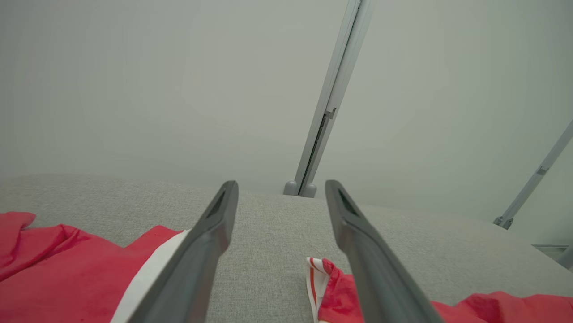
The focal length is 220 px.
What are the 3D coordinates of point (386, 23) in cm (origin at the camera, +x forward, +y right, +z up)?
(56.7, 26.1, 38.9)

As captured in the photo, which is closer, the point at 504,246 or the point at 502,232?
the point at 504,246

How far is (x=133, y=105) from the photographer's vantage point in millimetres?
549

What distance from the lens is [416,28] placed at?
58.1cm

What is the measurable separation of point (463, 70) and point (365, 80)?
31.9 cm

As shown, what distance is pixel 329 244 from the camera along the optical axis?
0.297m

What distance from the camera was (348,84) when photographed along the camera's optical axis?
2.043 ft

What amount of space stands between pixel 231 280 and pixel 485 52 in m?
0.912

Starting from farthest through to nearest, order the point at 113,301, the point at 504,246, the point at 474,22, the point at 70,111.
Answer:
1. the point at 474,22
2. the point at 70,111
3. the point at 504,246
4. the point at 113,301

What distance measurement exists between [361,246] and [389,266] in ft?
0.033

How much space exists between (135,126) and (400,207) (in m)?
0.939

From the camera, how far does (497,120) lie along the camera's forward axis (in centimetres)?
74.7

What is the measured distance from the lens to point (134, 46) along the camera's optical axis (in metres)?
0.494

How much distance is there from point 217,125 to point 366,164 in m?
0.498

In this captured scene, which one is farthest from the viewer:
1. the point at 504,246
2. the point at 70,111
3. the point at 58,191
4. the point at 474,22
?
the point at 474,22

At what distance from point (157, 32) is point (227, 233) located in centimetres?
59.9

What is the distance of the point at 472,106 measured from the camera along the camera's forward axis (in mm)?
711

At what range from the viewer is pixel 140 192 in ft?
1.034

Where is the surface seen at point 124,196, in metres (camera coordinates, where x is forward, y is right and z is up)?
(0.296, -0.226, -0.036)

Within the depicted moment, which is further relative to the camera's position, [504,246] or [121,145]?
[121,145]

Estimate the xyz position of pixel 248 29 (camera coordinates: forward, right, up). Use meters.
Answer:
(0.522, -0.095, 0.341)

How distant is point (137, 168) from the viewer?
2.046ft

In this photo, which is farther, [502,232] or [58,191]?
[502,232]
